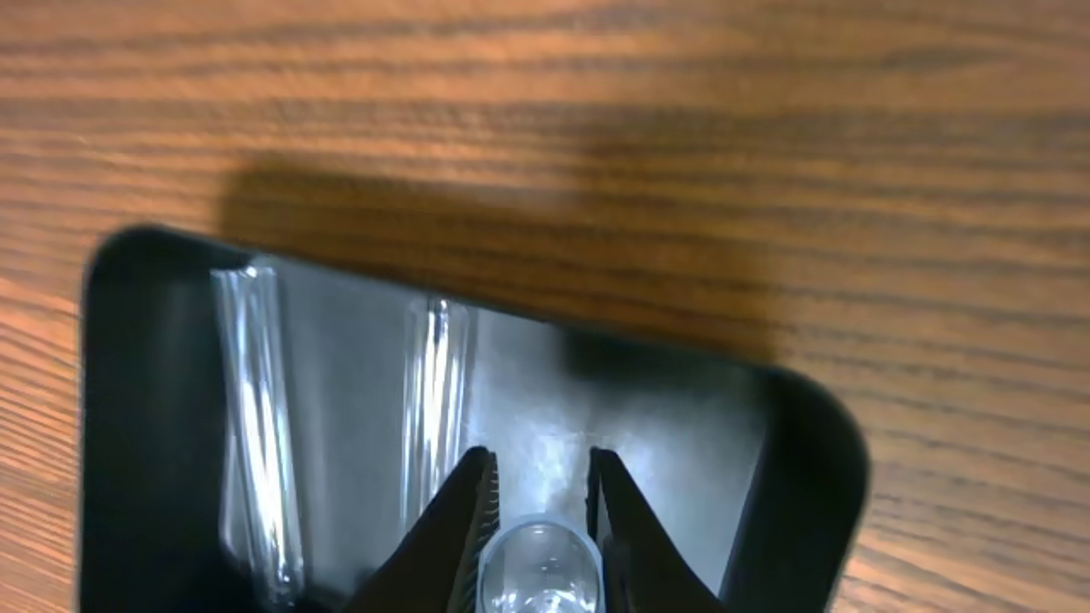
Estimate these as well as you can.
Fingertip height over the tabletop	0.06 metres
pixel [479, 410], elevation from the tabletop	0.00 metres
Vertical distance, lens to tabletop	0.15 metres
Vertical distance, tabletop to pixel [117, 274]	0.04 metres
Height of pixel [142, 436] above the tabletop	0.03 metres
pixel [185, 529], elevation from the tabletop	0.02 metres
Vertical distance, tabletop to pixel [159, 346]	0.03 metres
